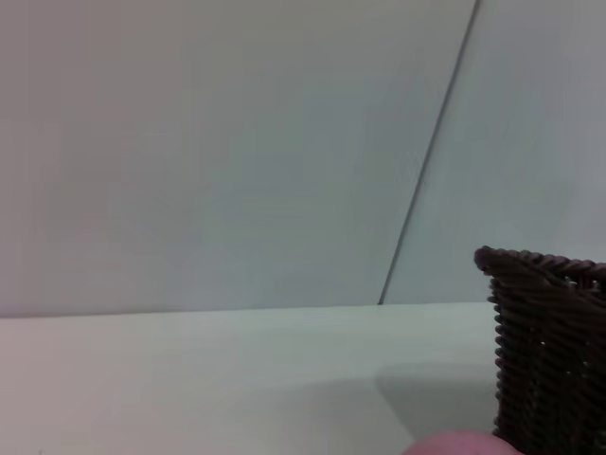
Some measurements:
(1) Which lies at a shorter distance from the camera: point (x=415, y=409) or point (x=331, y=226)? Tell me briefly.
Solution: Weighing point (x=415, y=409) against point (x=331, y=226) for camera distance, the nearer is point (x=415, y=409).
(2) Which lies at a shorter distance from the camera: point (x=347, y=93) or point (x=497, y=263)? Tell me briefly.
Solution: Weighing point (x=347, y=93) against point (x=497, y=263) for camera distance, the nearer is point (x=497, y=263).
(3) Kindly provide the distance between point (x=404, y=130) and point (x=497, y=263). Tell me briefly.
Solution: The Euclidean distance from point (x=404, y=130) to point (x=497, y=263) measures 184 mm.
(4) What's the camera's distance to point (x=34, y=235)? Tell me briefly.
Solution: The range from the camera to point (x=34, y=235) is 397 mm.
